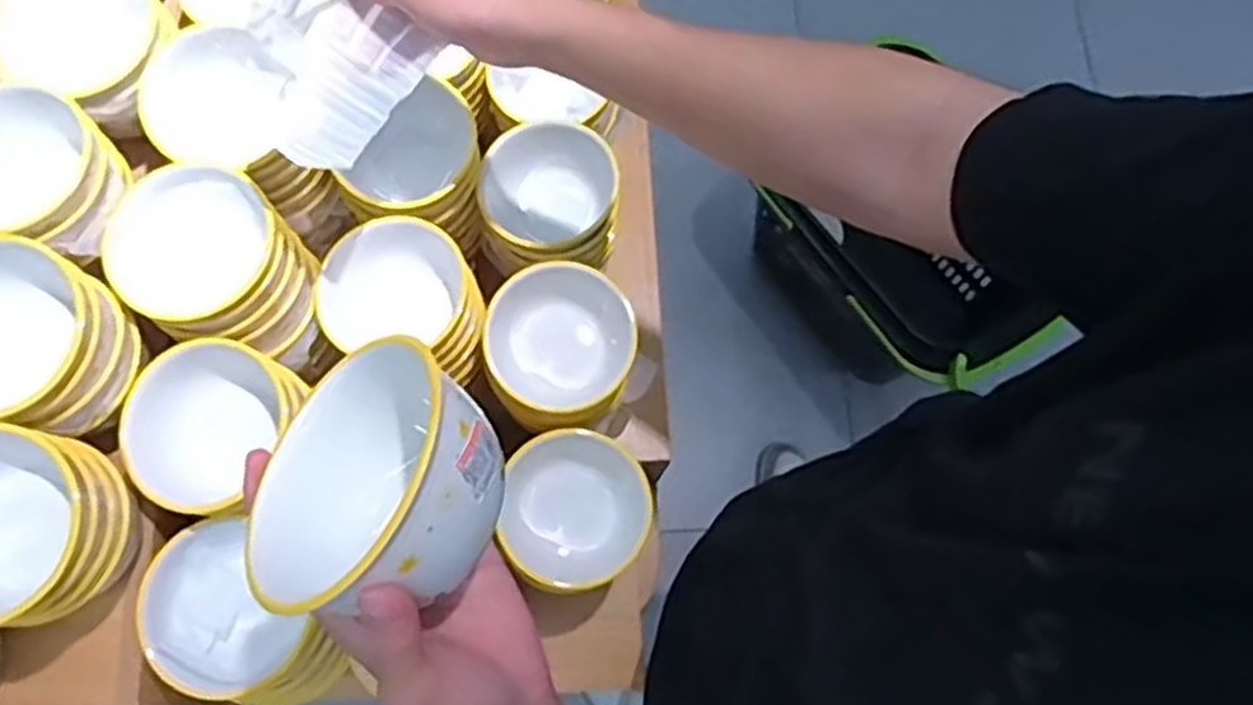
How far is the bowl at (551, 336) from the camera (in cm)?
70.4
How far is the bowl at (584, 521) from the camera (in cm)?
69.2
